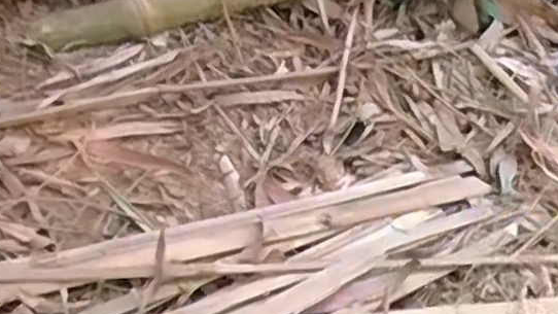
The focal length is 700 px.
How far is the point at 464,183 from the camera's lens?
3.387 ft

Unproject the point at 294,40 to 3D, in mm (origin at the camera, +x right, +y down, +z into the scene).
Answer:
(27, -190, 1154)

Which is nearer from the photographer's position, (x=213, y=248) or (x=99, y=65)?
(x=213, y=248)

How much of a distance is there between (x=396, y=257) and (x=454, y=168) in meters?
0.22

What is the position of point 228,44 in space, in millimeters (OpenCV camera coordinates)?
(-80, -177, 1113)

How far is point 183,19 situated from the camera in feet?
3.60

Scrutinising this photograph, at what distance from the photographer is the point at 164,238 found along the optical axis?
2.724 feet

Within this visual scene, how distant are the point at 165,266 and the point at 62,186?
197mm

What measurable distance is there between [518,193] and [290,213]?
348 millimetres

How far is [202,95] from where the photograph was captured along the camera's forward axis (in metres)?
1.06

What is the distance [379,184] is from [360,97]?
0.552 ft

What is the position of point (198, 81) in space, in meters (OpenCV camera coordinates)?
(-0.122, -0.113, 1.066)

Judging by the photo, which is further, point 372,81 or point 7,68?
point 372,81

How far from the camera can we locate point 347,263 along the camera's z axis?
872 mm

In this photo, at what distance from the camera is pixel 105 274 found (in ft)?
2.65

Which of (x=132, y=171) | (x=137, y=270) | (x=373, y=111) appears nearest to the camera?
(x=137, y=270)

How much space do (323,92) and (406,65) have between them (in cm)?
15.6

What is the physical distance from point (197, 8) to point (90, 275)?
0.48 metres

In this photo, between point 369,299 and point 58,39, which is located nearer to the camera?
point 369,299

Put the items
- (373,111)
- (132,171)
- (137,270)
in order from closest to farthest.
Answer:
(137,270), (132,171), (373,111)

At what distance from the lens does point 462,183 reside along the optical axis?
1.03 m

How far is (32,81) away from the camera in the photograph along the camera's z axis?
1008 millimetres

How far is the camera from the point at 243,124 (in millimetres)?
1044
